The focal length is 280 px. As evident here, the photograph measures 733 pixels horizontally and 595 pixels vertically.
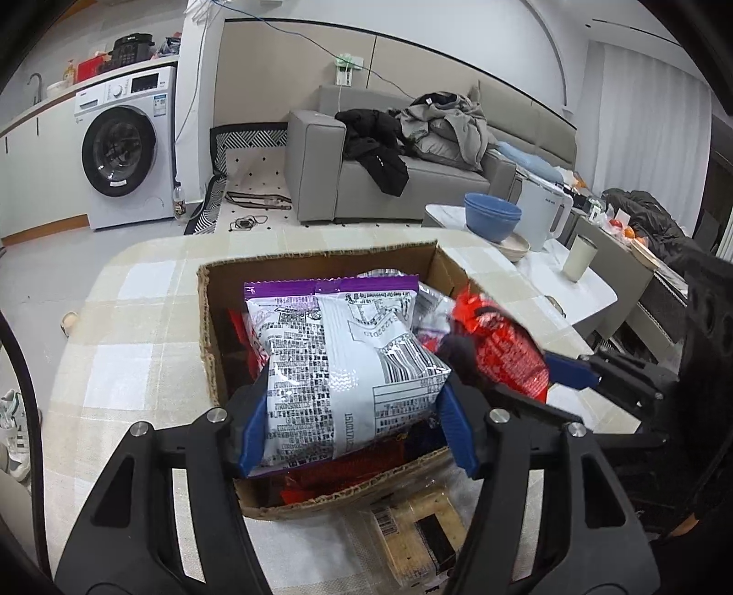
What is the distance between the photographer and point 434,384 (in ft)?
0.320

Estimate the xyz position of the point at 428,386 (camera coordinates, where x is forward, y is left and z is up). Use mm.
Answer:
(97, -26, -35)

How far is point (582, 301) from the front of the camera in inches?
31.33

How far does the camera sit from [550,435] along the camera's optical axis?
0.204ft

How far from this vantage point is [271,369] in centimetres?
9.5

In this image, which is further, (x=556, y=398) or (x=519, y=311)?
(x=519, y=311)

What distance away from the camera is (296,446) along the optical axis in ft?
0.287

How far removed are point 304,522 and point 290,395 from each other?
16.9 centimetres

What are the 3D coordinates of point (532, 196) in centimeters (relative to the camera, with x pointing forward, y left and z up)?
(96.4, -72.5, 38.5)

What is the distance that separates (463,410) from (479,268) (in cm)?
50.3

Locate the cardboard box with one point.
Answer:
(321, 502)

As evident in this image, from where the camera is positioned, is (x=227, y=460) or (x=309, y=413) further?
(x=309, y=413)

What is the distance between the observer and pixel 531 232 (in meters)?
1.030

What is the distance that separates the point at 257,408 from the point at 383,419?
0.147ft

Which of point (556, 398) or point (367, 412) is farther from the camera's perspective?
point (556, 398)

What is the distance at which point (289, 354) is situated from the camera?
0.329 ft

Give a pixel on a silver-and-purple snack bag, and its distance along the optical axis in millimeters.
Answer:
[339, 366], 98 millimeters

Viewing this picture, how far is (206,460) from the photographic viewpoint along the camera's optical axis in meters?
0.054

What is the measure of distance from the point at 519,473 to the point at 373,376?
60 millimetres
